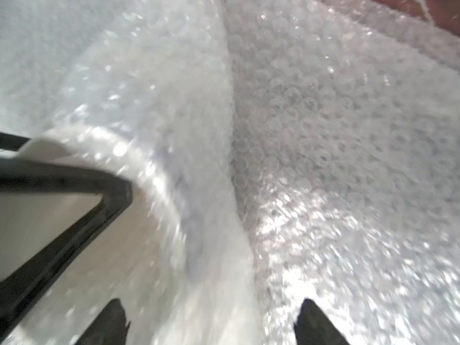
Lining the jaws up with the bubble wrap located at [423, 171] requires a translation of 114 mm right and 12 mm up.
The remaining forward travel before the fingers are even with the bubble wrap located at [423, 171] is 69 mm.
